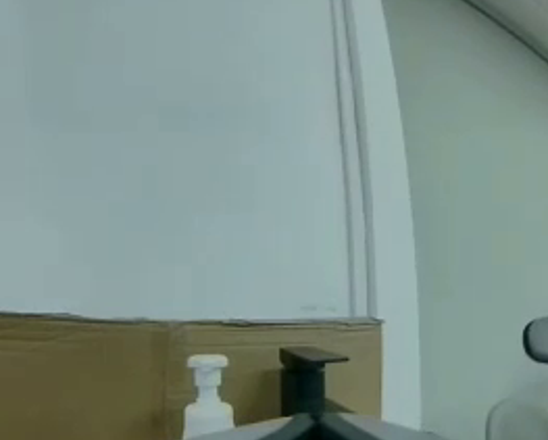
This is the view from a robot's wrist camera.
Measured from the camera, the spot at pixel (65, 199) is 0.403 metres away.
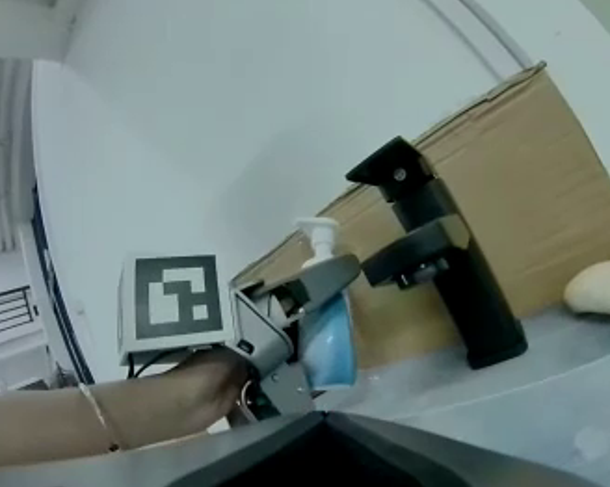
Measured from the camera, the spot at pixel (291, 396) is 0.176 metres away.
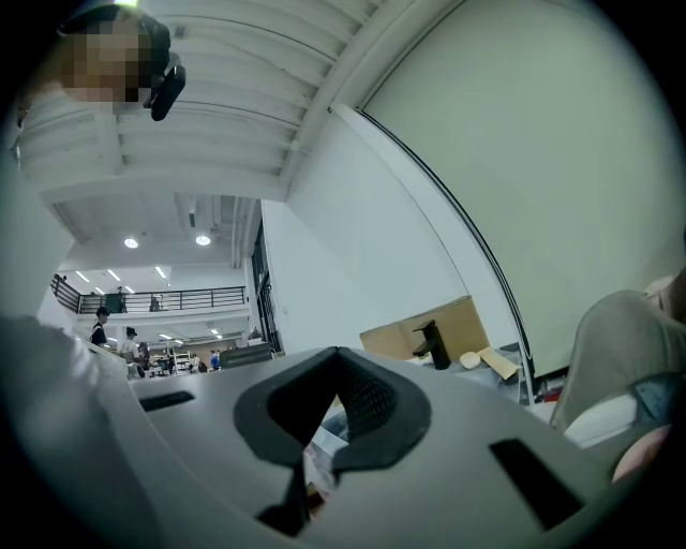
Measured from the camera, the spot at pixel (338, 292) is 1.088 metres away.
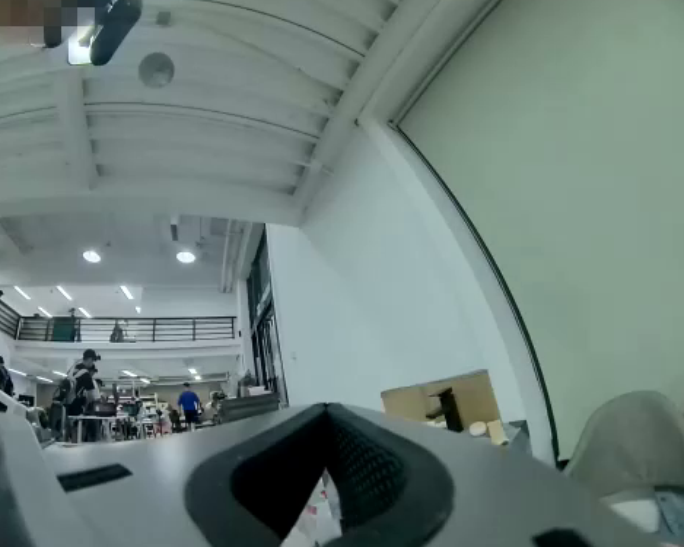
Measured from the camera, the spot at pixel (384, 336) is 1.159 metres away.
